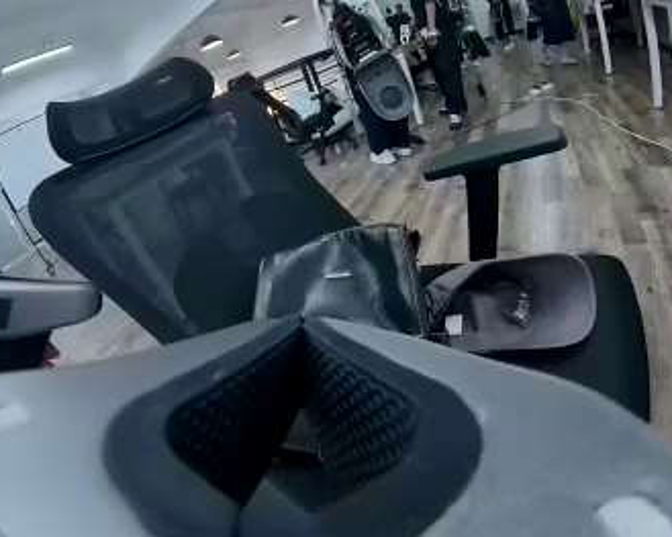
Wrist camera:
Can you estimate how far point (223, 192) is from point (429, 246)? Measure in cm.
105.4
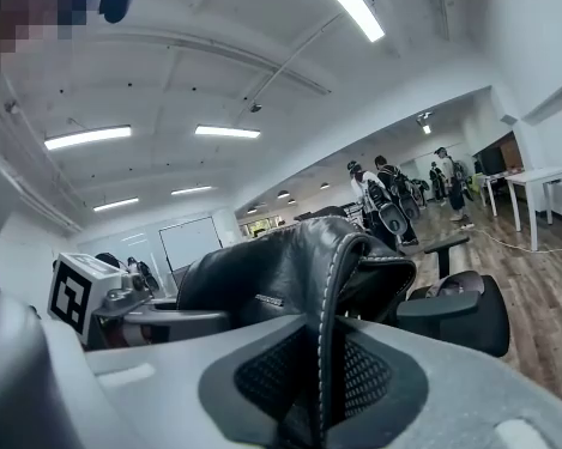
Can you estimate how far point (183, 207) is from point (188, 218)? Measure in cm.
39.1
